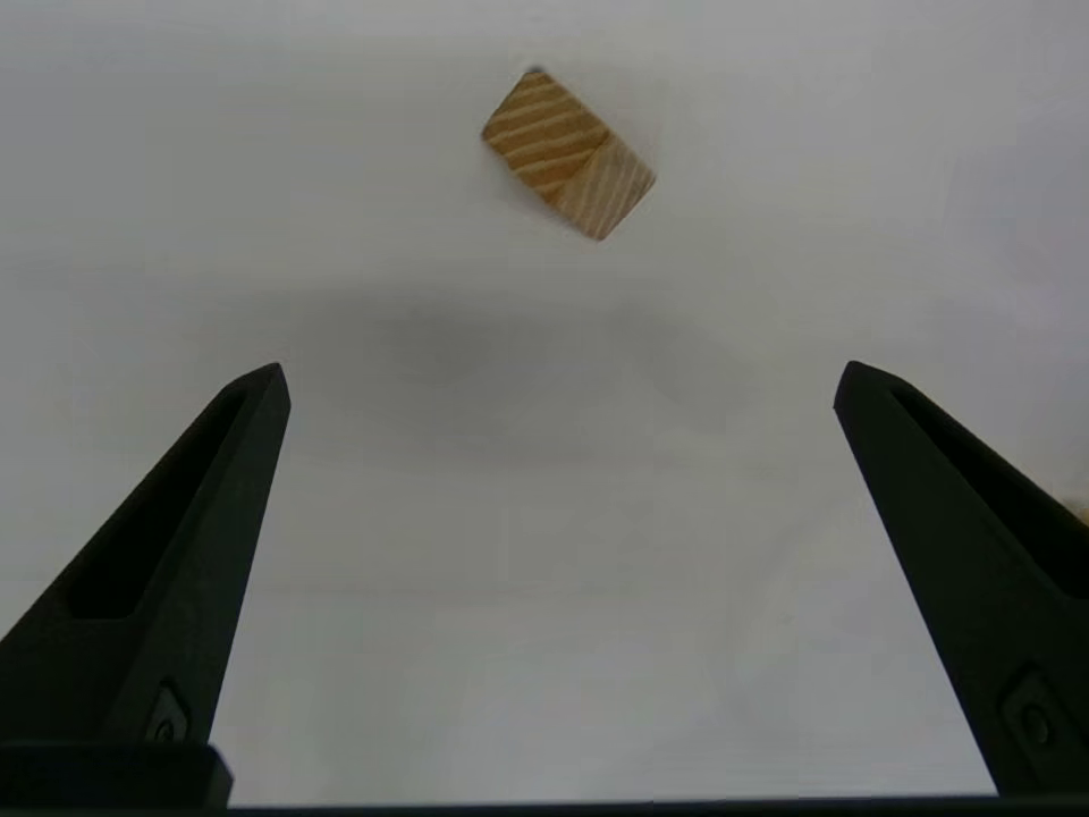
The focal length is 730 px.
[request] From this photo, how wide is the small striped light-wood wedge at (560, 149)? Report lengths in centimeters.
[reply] Best guess: 2.5 centimeters.
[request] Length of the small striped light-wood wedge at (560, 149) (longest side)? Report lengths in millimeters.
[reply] My estimate is 47 millimeters.
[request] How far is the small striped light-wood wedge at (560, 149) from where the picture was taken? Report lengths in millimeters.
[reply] The depth is 196 millimeters.
